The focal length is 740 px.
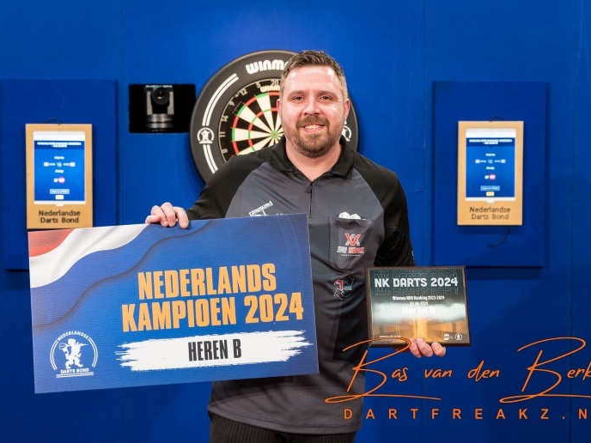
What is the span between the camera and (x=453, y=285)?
2.17 m

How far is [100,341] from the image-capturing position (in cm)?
205

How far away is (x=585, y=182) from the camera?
3.53m

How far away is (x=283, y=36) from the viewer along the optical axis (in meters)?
3.42

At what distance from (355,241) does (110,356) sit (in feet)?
2.50

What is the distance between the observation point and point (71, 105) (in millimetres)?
3359

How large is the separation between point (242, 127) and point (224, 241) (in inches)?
54.7

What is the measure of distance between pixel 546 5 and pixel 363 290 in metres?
2.03

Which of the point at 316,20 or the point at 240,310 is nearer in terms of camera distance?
the point at 240,310

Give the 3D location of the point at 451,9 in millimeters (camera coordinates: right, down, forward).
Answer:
(723, -987, 3467)

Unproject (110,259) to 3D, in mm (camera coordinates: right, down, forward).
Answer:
(-524, 108, 2084)

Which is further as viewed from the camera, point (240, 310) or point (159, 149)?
point (159, 149)

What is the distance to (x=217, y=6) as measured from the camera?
340 cm

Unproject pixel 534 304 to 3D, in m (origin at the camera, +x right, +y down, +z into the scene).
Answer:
(1.12, 0.39, 3.52)

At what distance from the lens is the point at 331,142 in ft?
6.97

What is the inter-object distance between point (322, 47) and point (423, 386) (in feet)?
5.43

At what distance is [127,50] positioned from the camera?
3.38 metres

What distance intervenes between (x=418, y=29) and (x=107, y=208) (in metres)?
1.66

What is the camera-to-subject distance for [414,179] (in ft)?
11.4

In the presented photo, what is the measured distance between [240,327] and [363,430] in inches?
64.2
